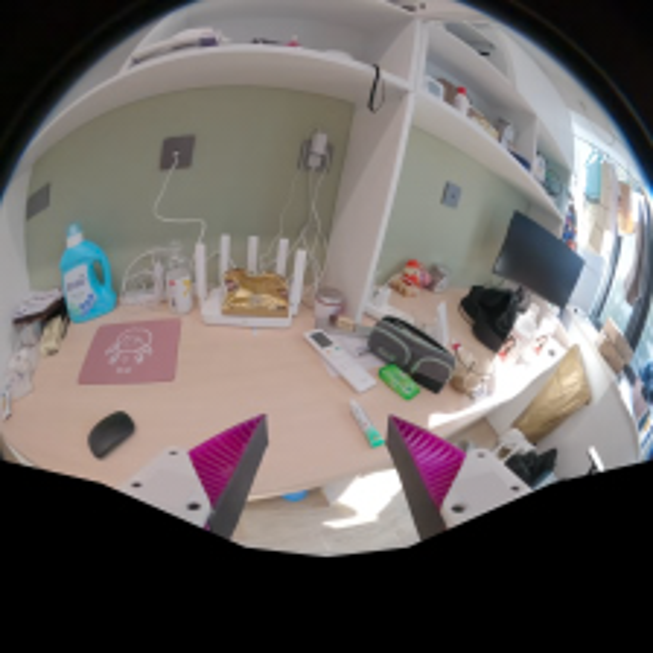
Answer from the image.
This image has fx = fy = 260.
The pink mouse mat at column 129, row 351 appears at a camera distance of 43.5 cm.
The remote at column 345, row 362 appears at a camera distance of 52.3 cm.
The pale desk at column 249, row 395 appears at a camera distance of 43.3 cm.
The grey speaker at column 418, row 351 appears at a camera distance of 49.3 cm.
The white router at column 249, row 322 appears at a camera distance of 57.5 cm.
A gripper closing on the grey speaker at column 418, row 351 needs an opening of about 8.6 cm.
